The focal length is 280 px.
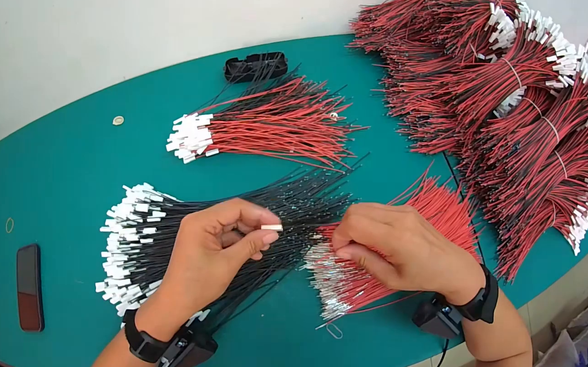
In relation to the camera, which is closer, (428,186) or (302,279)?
(302,279)

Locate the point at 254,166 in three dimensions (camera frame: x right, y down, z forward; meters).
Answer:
(-0.057, -0.024, 0.398)

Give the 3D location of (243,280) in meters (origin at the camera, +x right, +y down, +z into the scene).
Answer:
(-0.061, 0.119, 0.323)

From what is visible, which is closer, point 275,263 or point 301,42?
point 275,263

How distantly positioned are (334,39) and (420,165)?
30.8 centimetres

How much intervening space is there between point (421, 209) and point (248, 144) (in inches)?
10.29

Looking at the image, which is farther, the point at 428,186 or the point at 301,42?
the point at 301,42

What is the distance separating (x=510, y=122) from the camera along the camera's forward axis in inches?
12.35

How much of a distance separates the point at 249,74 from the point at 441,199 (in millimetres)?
362

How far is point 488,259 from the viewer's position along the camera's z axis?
1.060 ft

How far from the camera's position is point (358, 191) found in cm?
37.6

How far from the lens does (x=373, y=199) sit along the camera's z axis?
374 millimetres

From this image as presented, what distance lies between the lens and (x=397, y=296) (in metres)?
0.312

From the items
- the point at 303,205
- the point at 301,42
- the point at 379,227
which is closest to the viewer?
the point at 379,227

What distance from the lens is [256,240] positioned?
9.67 inches

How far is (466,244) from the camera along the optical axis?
32.8 cm

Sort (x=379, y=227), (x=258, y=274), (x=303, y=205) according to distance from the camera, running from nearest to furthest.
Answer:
(x=379, y=227) → (x=258, y=274) → (x=303, y=205)

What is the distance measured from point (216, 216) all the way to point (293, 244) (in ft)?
0.448

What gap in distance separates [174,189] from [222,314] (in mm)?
194

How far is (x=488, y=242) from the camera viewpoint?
333 mm

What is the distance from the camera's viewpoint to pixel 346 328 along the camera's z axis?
307 millimetres

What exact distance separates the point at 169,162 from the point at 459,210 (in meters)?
0.445

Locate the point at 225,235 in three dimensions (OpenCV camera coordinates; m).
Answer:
(-0.067, 0.052, 0.269)
